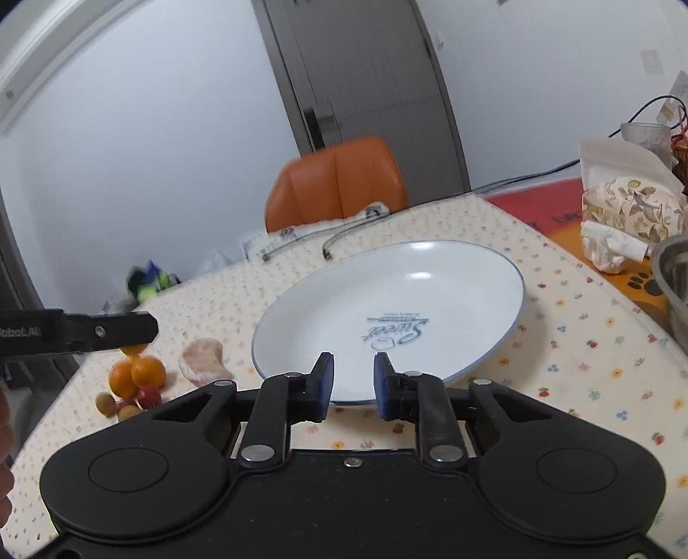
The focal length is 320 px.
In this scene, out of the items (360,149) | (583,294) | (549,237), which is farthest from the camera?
(360,149)

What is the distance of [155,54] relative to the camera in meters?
1.27

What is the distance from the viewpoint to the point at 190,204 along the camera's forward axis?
1.68m

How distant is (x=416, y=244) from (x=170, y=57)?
198.4 cm

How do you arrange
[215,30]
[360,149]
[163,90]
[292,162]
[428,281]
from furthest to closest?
1. [163,90]
2. [215,30]
3. [292,162]
4. [360,149]
5. [428,281]

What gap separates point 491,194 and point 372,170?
0.43 meters

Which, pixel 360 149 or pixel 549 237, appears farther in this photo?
pixel 360 149

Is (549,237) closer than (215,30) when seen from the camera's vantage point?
Yes

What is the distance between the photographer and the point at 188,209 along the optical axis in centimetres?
169.3

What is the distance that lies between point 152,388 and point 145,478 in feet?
0.86

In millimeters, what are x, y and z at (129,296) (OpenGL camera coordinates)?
(-1431, -75, -1690)

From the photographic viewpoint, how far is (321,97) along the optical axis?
1494 mm

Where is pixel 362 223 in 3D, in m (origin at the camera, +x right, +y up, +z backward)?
(0.015, 0.108, -0.558)

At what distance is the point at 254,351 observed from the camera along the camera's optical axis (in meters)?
0.22

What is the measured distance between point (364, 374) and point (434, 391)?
13.4cm

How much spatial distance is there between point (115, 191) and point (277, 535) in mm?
2267

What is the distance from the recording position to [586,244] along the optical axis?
0.25 metres

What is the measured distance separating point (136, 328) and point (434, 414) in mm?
158

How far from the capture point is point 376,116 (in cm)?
155.4

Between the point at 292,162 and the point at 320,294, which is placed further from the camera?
the point at 292,162

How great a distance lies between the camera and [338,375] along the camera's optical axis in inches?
8.86

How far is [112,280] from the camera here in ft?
5.97

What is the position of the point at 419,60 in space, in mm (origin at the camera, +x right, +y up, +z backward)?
(360, 1225, -1425)
